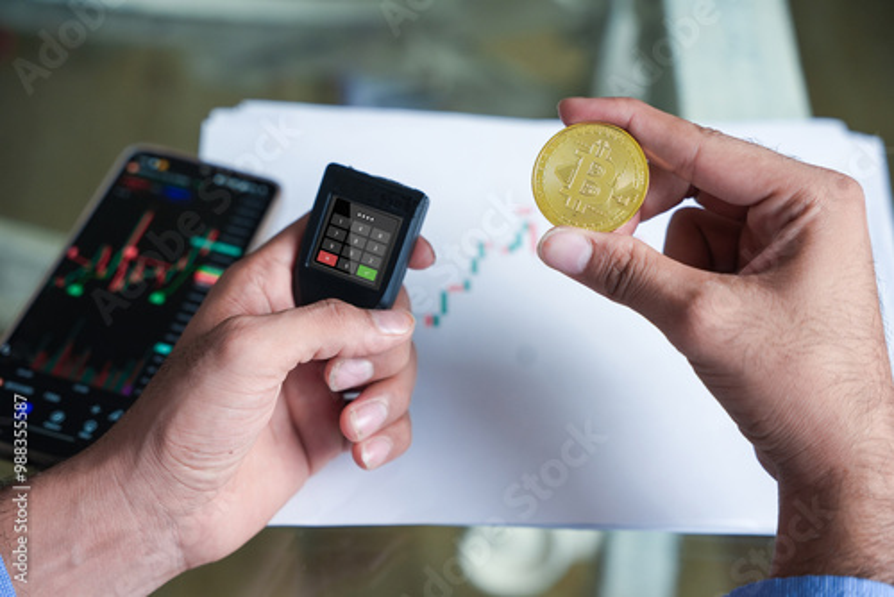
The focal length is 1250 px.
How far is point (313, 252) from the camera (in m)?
0.450
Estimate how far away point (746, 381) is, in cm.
40.9
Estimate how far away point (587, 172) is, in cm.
43.6
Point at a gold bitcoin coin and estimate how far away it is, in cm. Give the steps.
Pixel: (590, 177)
Edges: (535, 188), (648, 165)
Apparent size = √((648 - 535)² + (188 - 165)²) = 115 px
Actual size ≈ 4.0 cm
Distance = focal length × actual size / apparent size = 1250 × 4.0 / 115 = 43.5 cm
